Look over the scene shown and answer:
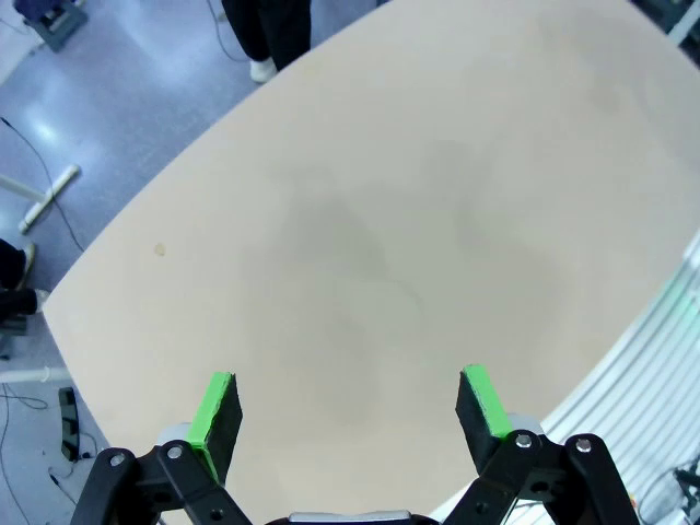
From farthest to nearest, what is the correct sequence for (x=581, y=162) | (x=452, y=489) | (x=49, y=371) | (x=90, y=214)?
(x=90, y=214)
(x=49, y=371)
(x=581, y=162)
(x=452, y=489)

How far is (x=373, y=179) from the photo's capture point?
49.7 centimetres

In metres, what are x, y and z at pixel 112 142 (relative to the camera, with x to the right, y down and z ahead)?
(-1.161, -0.624, 1.644)

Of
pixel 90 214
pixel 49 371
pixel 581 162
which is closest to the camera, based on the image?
pixel 581 162

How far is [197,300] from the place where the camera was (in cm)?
49.8

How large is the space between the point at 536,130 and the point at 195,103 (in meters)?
1.579

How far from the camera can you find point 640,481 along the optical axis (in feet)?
1.642

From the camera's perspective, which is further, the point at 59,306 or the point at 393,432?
the point at 59,306

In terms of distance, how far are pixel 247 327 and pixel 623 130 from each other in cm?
60.8

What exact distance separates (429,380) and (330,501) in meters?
0.196

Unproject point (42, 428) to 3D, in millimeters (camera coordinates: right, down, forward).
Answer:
(-1548, 801, 1459)

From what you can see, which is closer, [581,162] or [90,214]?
[581,162]

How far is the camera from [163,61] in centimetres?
169.4

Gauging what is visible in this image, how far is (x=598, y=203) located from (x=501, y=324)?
218mm

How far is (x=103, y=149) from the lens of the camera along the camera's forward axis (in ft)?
5.401

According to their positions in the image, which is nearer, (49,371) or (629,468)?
(629,468)

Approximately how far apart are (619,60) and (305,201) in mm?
575

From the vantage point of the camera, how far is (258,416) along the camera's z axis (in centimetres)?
46.4

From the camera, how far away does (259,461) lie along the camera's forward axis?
454 mm

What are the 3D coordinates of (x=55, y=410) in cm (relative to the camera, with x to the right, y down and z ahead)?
(-142.0, 68.3, 146.2)

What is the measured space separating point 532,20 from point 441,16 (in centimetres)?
15.7

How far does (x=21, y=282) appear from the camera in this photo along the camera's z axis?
5.067ft

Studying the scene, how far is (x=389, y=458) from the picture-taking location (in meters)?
0.437
